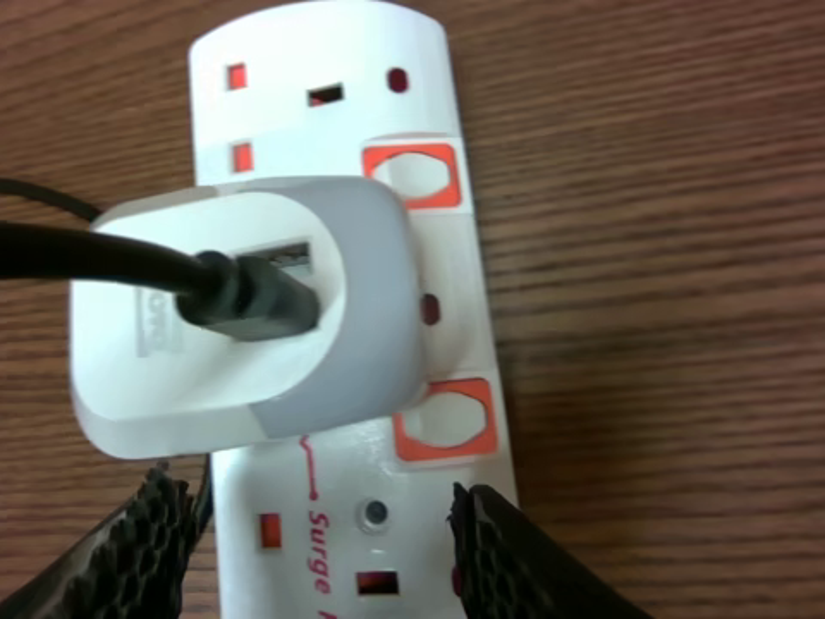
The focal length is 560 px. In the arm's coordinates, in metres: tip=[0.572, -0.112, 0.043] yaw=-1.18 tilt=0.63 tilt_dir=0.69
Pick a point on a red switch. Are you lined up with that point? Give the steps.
Red switch: pixel (449, 422)
Where the gripper would land if lowered vertically: (353, 491)
Error right in the picture ~ 0.020 m
Error up in the picture ~ 0.014 m
Picture right, in the arm's axes = (cos(yaw), sin(yaw)) = (cos(-1.18), sin(-1.18)) = (0.381, -0.925)
Picture up, in the arm's axes = (-sin(yaw), cos(yaw)) = (0.925, 0.381)
Move = error right * picture right + error up * picture up = 0.020 * (0.381, -0.925) + 0.014 * (0.925, 0.381) = (0.021, -0.013) m
New position = tip + move = (0.572, -0.112) + (0.021, -0.013) = (0.593, -0.125) m
Distance to move = sqrt(0.021**2 + (-0.013)**2) = 0.025 m
Lined up (within 0.02 m)? 0.025 >= 0.02, so no
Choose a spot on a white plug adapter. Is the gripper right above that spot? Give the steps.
White plug adapter: pixel (195, 391)
Where the gripper would land if lowered vertically: (353, 491)
Error right in the picture ~ -0.021 m
Error up in the picture ~ 0.020 m
Picture right, in the arm's axes = (cos(yaw), sin(yaw)) = (cos(-1.18), sin(-1.18)) = (0.381, -0.925)
Picture up, in the arm's axes = (-sin(yaw), cos(yaw)) = (0.925, 0.381)
Move = error right * picture right + error up * picture up = -0.021 * (0.381, -0.925) + 0.020 * (0.925, 0.381) = (0.010, 0.027) m
New position = tip + move = (0.572, -0.112) + (0.010, 0.027) = (0.582, -0.085) m
Distance to move = sqrt(0.010**2 + 0.027**2) = 0.029 m
Lined up (within 0.02 m)? 0.029 >= 0.02, so no
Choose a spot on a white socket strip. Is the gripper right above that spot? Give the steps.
White socket strip: pixel (336, 69)
Where the gripper would land if lowered vertically: (353, 491)
Error right in the picture ~ -0.004 m
Error up in the picture ~ 0.097 m
Picture right, in the arm's axes = (cos(yaw), sin(yaw)) = (cos(-1.18), sin(-1.18)) = (0.381, -0.925)
Picture up, in the arm's axes = (-sin(yaw), cos(yaw)) = (0.925, 0.381)
Move = error right * picture right + error up * picture up = -0.004 * (0.381, -0.925) + 0.097 * (0.925, 0.381) = (0.088, 0.041) m
New position = tip + move = (0.572, -0.112) + (0.088, 0.041) = (0.660, -0.071) m
Distance to move = sqrt(0.088**2 + 0.041**2) = 0.097 m
Lined up (within 0.02 m)? 0.097 >= 0.02, so no
